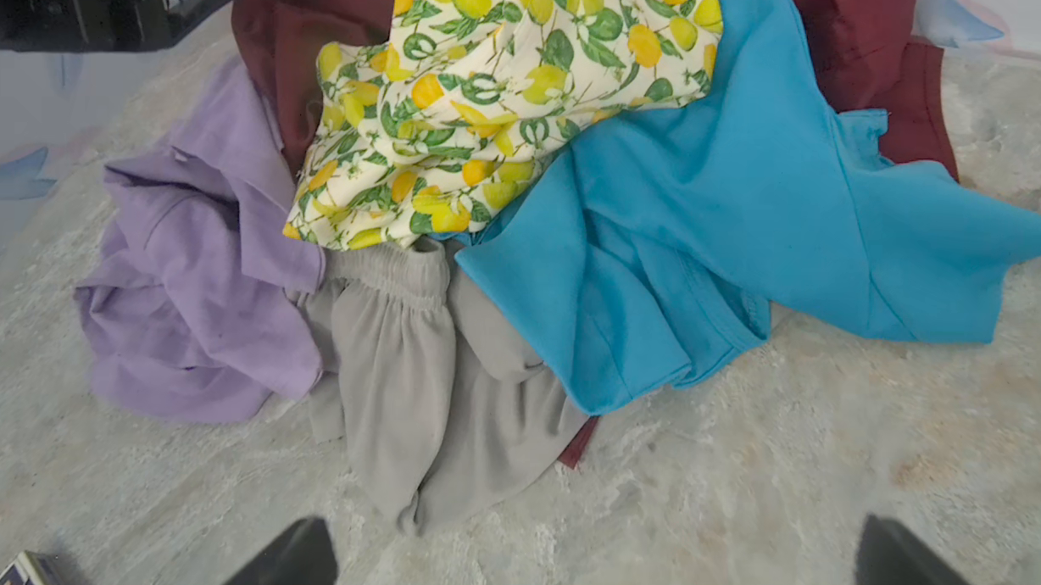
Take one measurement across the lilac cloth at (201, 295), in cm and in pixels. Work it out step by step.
Physical size ~ 17.9 cm
Endpoints: (170, 131), (226, 421)
Apparent size = sqrt((226 - 170)**2 + (421 - 131)**2) = 295 px
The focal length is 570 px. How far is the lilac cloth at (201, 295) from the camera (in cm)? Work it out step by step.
Depth = focal length * physical size / apparent size = 570 * 17.9 / 295 = 34.6 cm
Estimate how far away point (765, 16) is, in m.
0.35
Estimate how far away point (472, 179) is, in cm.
34.8
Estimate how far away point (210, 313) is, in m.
0.37
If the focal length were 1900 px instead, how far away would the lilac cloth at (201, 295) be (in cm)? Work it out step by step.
Depth = focal length * physical size / apparent size = 1900 * 17.9 / 295 = 115.3 cm
